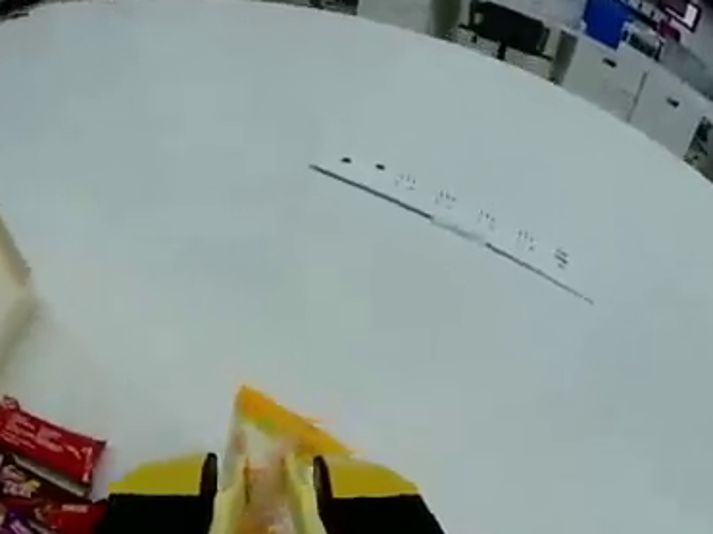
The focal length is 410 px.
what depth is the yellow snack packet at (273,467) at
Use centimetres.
Its depth is about 12.3cm.

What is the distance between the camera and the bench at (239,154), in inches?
Around 15.1in.

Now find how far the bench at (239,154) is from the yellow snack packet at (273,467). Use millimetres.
Approximately 330mm.

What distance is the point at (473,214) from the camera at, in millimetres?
Maybe 375mm.

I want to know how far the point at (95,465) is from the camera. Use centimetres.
It's roughly 16.7cm from the lens.

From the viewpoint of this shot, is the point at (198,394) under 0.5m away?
yes

